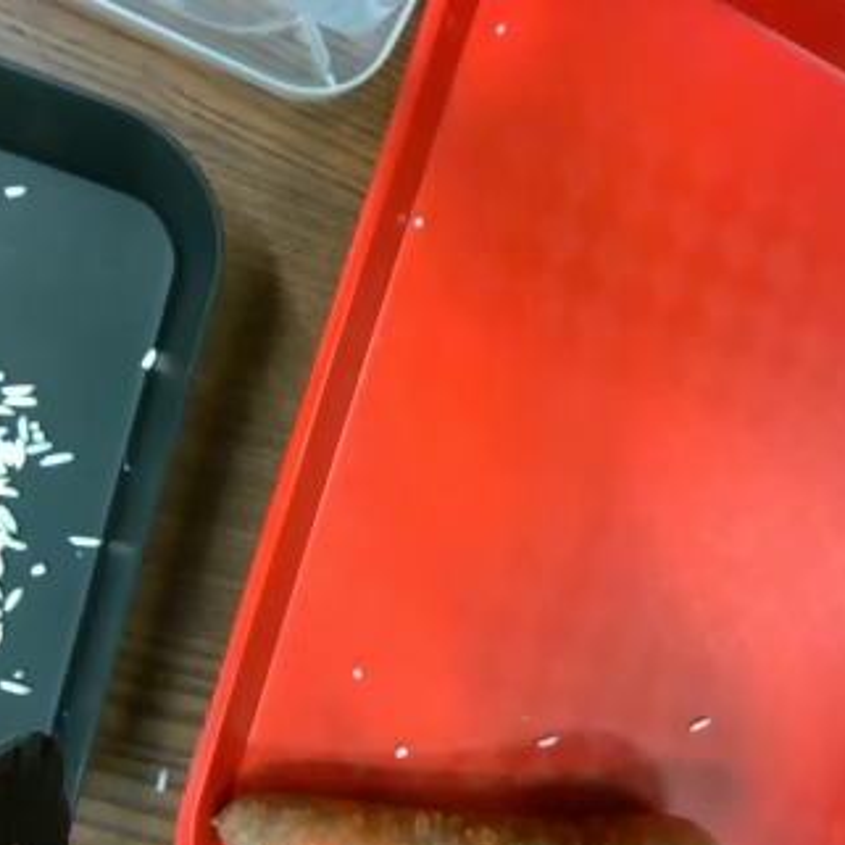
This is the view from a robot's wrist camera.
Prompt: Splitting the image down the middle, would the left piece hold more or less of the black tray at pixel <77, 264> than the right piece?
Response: More.

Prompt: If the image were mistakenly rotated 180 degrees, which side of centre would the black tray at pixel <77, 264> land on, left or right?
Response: Right.

